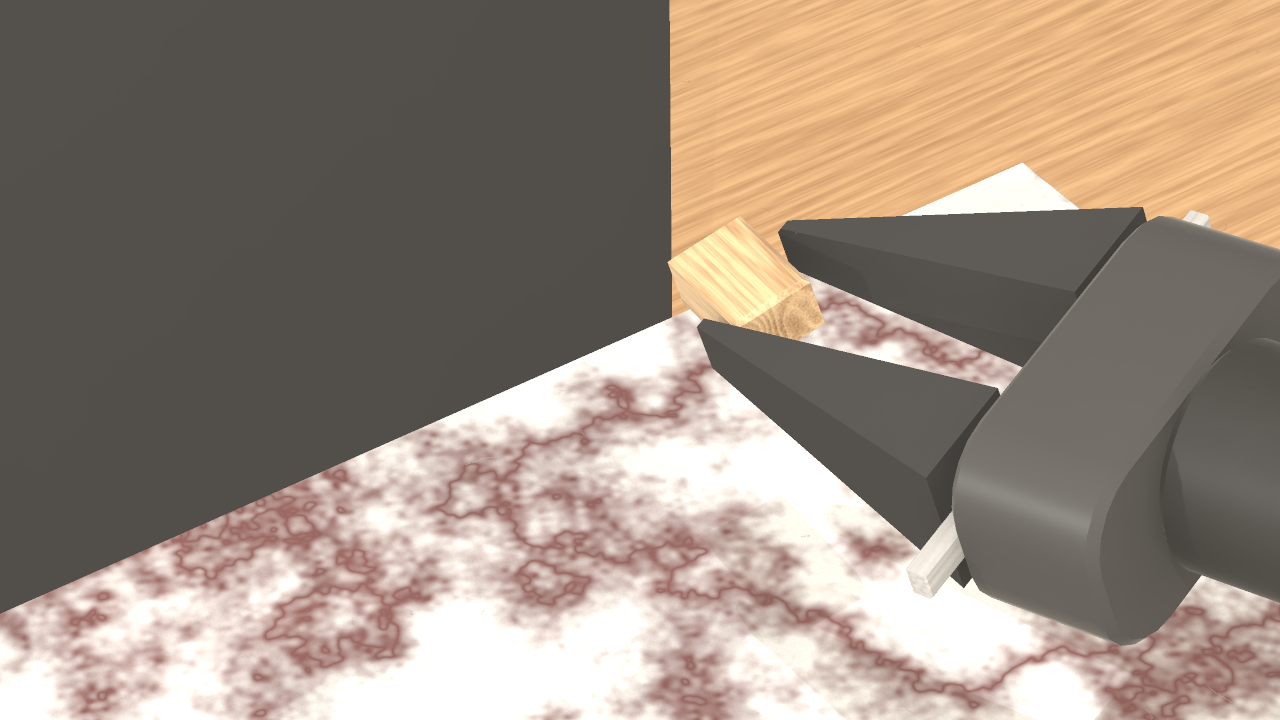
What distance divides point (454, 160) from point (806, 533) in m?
0.38

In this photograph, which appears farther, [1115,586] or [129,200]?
[129,200]

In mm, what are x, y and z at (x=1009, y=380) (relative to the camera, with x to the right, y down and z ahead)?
(121, 7, 1432)

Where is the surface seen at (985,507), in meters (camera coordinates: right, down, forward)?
(0.080, 0.034, 1.007)

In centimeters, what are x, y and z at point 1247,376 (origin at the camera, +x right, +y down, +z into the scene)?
(13.9, 0.4, 99.8)

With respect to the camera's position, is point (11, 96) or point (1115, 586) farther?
point (11, 96)

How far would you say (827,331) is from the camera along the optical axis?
145.2 centimetres

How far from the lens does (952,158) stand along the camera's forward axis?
2.79m

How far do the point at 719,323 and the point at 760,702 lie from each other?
0.26 m

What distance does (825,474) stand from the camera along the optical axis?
1.40m

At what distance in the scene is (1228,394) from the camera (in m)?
1.00

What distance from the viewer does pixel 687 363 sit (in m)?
1.44

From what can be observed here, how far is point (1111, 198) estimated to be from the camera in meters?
2.75

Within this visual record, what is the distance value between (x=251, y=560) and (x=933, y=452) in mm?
398

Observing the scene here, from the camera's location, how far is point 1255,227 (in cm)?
272.9

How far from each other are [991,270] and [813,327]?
5.8 cm

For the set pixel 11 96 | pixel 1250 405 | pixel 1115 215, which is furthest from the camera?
pixel 11 96

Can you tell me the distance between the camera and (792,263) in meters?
1.12

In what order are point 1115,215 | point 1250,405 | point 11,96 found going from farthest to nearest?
point 11,96
point 1115,215
point 1250,405

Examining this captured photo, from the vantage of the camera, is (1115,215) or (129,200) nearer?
(1115,215)

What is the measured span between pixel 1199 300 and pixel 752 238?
13.5cm

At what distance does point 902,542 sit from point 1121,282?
350mm

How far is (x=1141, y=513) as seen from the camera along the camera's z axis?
39.45 inches
